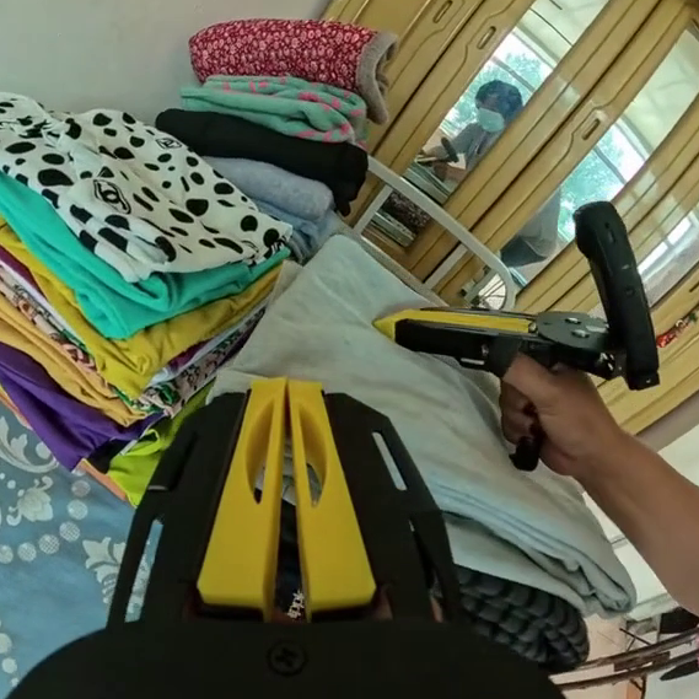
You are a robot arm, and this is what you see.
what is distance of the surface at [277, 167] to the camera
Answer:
About 34.4 inches.
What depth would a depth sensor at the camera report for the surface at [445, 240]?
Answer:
About 70.0 inches.
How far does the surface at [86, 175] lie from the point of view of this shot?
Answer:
About 13.5 inches.
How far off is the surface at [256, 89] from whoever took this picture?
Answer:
About 28.9 inches.
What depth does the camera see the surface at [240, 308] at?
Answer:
About 23.0 inches.
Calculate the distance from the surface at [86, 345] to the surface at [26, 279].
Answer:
About 6.0 inches.
